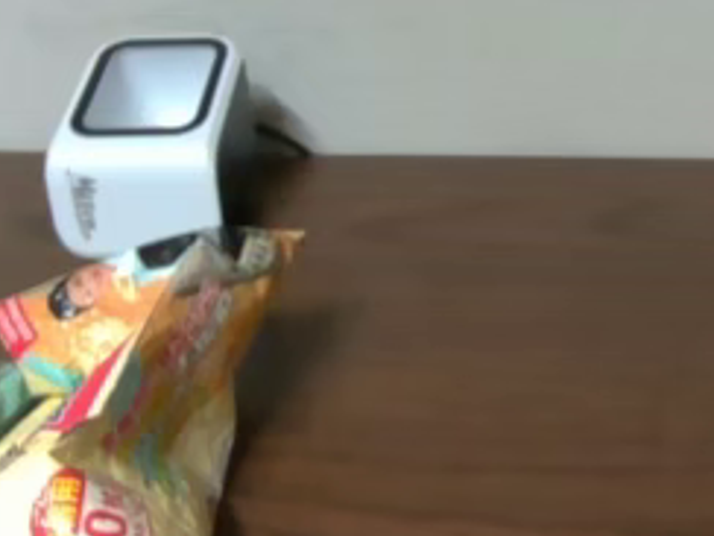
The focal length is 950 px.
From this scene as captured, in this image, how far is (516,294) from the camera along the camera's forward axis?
461 mm

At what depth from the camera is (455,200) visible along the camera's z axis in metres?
0.562

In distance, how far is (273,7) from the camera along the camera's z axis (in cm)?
60.2

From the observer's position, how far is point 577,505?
32.9 cm

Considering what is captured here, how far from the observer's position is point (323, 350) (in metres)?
0.440

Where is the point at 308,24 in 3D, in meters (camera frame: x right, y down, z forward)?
(-0.026, -0.148, 0.602)

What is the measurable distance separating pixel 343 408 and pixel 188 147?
0.172 m

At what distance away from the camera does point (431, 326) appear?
44.6cm

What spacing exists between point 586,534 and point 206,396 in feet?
0.465

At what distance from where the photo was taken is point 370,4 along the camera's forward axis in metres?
0.587

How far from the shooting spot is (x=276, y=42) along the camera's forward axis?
61.3cm

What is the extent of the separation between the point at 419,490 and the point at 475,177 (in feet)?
0.920

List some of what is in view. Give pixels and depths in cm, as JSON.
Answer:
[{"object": "snack bag", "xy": [106, 496], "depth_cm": 28.5}, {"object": "white scanner", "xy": [150, 136], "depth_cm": 51.3}]

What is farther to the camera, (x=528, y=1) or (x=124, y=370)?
(x=528, y=1)

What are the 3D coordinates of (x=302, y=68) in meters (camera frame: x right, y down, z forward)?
(-0.030, -0.124, 0.617)

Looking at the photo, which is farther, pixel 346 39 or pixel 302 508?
pixel 346 39

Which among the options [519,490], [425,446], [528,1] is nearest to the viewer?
[519,490]

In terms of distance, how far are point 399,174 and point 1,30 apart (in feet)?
0.865
